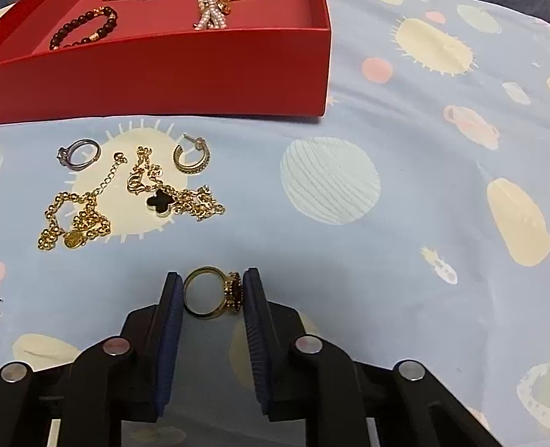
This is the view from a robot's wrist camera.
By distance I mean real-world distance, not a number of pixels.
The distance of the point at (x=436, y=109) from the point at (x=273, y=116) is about 10 centimeters.
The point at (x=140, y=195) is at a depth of 15 centimeters.
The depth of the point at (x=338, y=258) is 14 centimeters.
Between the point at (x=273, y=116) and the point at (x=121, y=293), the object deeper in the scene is the point at (x=273, y=116).
